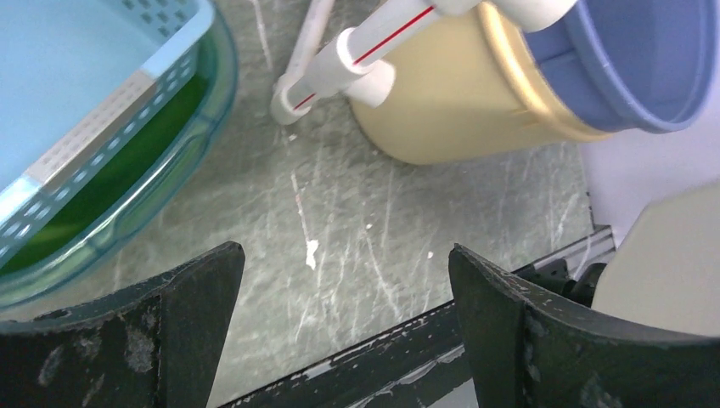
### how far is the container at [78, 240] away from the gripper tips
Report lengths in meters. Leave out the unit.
0.157

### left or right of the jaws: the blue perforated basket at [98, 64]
left

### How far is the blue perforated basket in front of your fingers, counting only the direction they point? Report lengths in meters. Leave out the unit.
0.175

